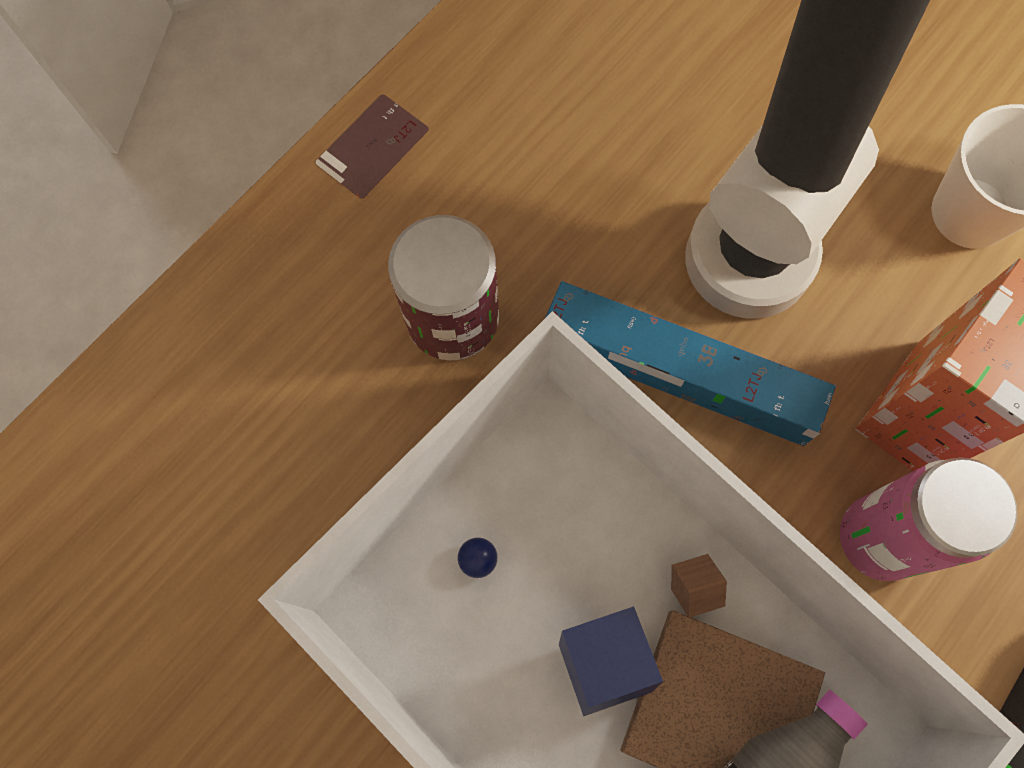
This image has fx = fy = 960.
The jar vs the box at (697, 366), which is nearer the lens? Tell me briefly.
Should be the jar.
The jar: how wide? Answer in a sentence.
I'd put it at 6.2 cm.
